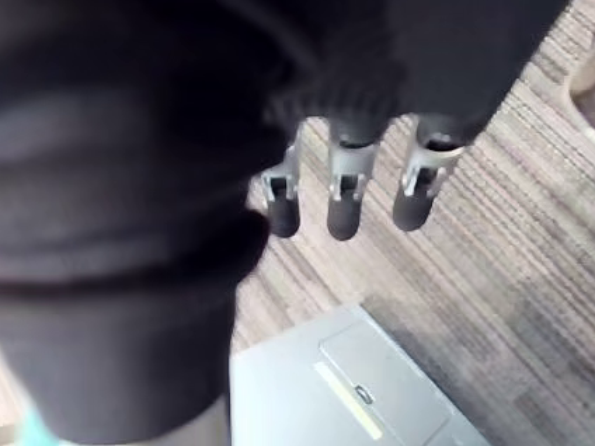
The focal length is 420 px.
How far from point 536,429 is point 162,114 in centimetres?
47.7

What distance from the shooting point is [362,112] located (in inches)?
3.26

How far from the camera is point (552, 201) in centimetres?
34.9

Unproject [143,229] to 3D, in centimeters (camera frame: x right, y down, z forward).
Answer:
(-1.7, 0.1, 4.7)

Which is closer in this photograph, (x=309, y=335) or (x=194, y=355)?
(x=194, y=355)

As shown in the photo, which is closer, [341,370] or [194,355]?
[194,355]

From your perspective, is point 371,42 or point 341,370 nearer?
point 371,42

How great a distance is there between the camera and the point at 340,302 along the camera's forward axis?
0.527m

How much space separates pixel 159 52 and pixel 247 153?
0.016m

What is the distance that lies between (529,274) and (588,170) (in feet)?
0.324

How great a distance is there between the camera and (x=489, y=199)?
383 millimetres

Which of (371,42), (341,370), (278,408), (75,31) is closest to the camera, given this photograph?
(75,31)

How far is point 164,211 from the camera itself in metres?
0.047

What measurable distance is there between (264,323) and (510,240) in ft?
1.257

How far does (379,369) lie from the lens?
44.0 cm

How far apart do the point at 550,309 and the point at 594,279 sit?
4.4 cm

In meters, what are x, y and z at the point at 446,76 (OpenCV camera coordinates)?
(0.026, -0.025, 0.075)

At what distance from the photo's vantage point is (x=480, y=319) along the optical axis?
40.8cm

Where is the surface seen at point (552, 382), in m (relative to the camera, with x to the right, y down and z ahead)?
(0.238, 0.148, 0.372)

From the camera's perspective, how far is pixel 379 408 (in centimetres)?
39.9

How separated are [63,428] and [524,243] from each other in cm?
39.2

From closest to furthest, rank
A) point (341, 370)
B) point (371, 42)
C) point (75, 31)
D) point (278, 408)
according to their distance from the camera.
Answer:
point (75, 31)
point (371, 42)
point (278, 408)
point (341, 370)

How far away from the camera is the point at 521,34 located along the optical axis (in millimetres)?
65
